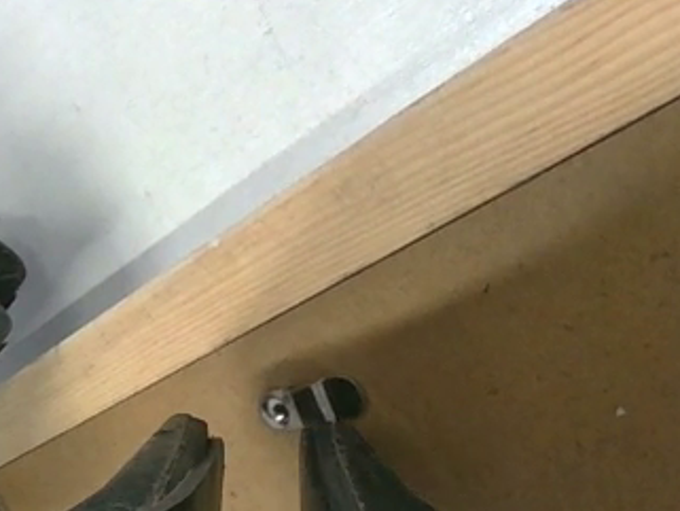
In terms of depth, which comes first from the camera: the surface at (51, 465) or the surface at (280, 395)?
[1] the surface at (51, 465)
[2] the surface at (280, 395)

[2] the surface at (280, 395)

From the surface at (500, 452), how far is the surface at (386, 314)?
[1] 50 mm
[2] 177 mm
[3] 26 mm
[4] 94 mm

[3] 26 mm

How far is the surface at (471, 71) away from the surface at (280, 395)?
[1] 34 mm
[2] 62 mm
[3] 116 mm

[2] 62 mm

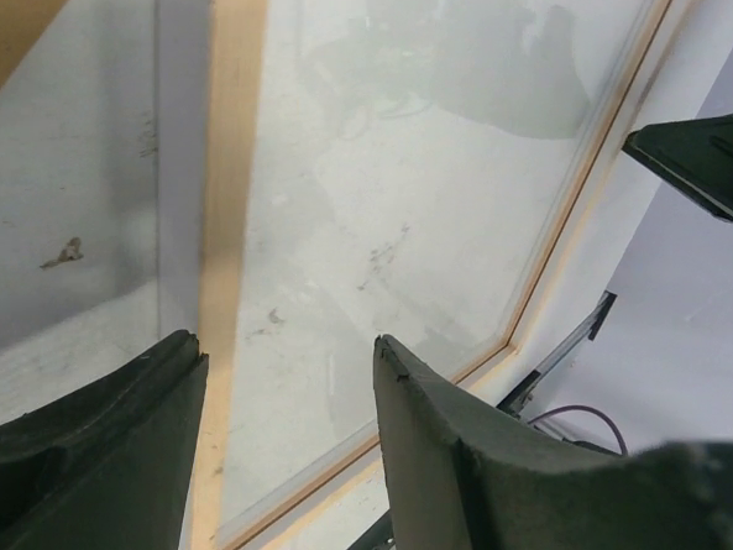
In terms of depth, which comes first from the camera: the surface at (187, 20) or the surface at (414, 50)?
[1] the surface at (414, 50)
[2] the surface at (187, 20)

[2] the surface at (187, 20)

From the surface at (151, 73), how far is the surface at (574, 139)?
[1] 702 mm
[2] 1074 mm
[3] 459 mm
[4] 300 mm

[4] 300 mm

How far is the surface at (446, 103) away from the surface at (445, 160)?
[1] 30 mm
[2] 57 mm
[3] 108 mm

[1] 30 mm

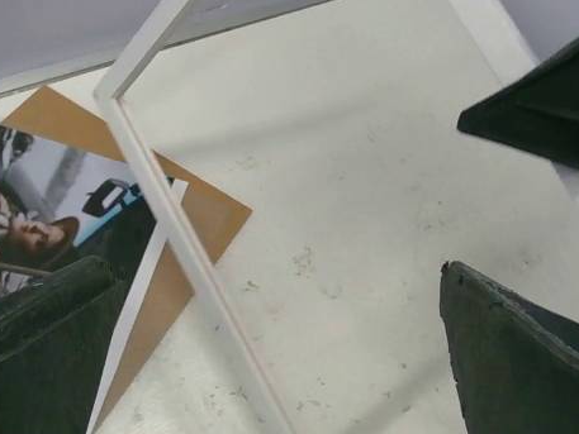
In terms of depth, which comes first from the camera: the surface at (60, 406) or the surface at (100, 22)?
[1] the surface at (100, 22)
[2] the surface at (60, 406)

[2] the surface at (60, 406)

From the surface at (60, 406), how far is the surface at (100, 22)?
[1] 677 mm
[2] 1323 mm

[1] 677 mm

How far is the surface at (76, 163) away from the surface at (88, 327)?
[1] 251 mm
[2] 548 mm
[3] 115 mm

[2] 548 mm

